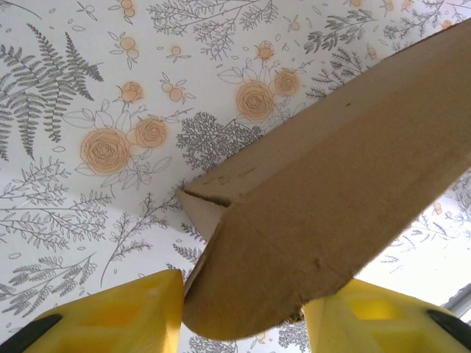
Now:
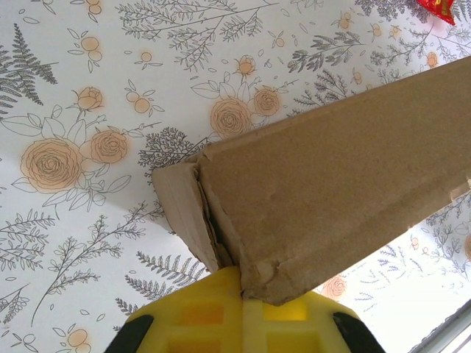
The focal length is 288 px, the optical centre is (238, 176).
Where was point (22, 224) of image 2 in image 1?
[86, 203]
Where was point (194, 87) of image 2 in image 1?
[220, 74]
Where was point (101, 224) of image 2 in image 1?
[150, 200]
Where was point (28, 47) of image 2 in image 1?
[78, 51]
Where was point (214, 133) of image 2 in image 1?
[241, 115]
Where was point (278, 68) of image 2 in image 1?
[295, 51]
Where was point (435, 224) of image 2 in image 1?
[457, 189]
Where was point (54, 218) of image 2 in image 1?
[111, 196]
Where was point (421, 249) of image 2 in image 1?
[444, 214]
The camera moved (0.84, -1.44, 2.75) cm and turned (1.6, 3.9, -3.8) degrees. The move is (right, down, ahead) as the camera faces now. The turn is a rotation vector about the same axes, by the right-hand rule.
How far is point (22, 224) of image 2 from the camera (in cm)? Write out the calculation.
Same point in image 1: (86, 203)
Lens distortion: small
Without the rotation = (86, 203) rotated by (-1.6, -3.9, 3.8) degrees = (58, 201)
Shift in x = 58 - 22 = 36 px
Pixels from centre = 58 - 238 = -180 px
Depth = (focal length × move right - pixels from centre × move ahead) / shift = (288 × 0.84 - (-180) × 2.75) / 36 = (241.92 - (-495)) / 36 = 736.92 / 36 = 20.5 cm
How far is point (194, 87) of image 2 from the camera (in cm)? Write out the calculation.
Same point in image 1: (220, 74)
Lens distortion: small
Without the rotation = (220, 74) rotated by (-1.6, -3.9, 3.8) degrees = (207, 81)
Shift in x = 207 - 194 = 13 px
Pixels from centre = 207 - 238 = -31 px
Depth = (focal length × move right - pixels from centre × move ahead) / shift = (288 × 0.84 - (-31) × 2.75) / 13 = (241.92 - (-85.25)) / 13 = 327.17 / 13 = 25.2 cm
